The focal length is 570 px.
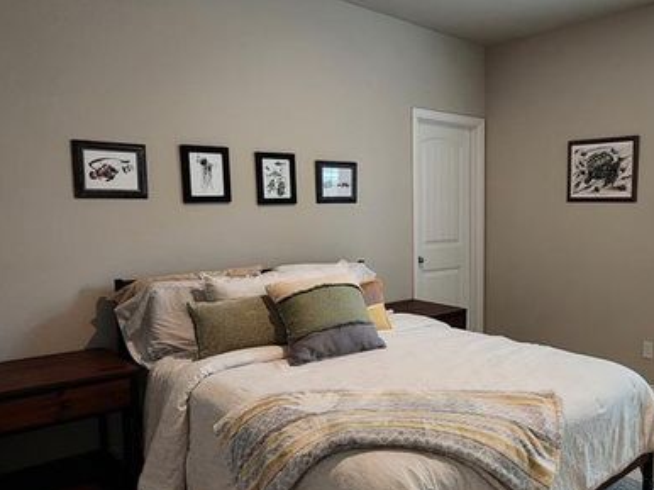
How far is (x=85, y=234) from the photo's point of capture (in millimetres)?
3199

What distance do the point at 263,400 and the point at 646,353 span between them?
310cm

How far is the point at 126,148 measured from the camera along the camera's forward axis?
3292mm

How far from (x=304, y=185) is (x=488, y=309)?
7.26 feet

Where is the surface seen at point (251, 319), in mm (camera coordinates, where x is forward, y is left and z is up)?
(2863, 337, -368)

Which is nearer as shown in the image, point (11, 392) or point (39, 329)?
point (11, 392)

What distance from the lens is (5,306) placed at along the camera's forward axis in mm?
2997

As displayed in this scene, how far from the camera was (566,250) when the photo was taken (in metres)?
4.35

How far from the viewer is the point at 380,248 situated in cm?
436

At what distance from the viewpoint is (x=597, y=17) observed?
13.2 ft

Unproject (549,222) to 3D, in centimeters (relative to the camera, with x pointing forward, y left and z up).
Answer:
(446, -186, 18)

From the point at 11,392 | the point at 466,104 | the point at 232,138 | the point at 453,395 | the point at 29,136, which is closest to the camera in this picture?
the point at 453,395

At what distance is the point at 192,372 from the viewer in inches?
101

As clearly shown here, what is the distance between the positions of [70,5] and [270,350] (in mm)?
1972

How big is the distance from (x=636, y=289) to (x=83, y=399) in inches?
139

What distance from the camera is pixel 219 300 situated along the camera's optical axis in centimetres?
299

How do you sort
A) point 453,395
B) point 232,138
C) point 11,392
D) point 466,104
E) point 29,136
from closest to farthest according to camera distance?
point 453,395 < point 11,392 < point 29,136 < point 232,138 < point 466,104

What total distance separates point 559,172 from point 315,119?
2002 millimetres

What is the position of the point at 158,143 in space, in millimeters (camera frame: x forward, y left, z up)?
(3401, 891, 557)

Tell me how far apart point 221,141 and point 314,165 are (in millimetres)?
670

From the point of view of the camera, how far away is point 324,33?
3991 millimetres

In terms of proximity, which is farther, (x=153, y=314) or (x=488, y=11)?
(x=488, y=11)

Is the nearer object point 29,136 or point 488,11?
point 29,136
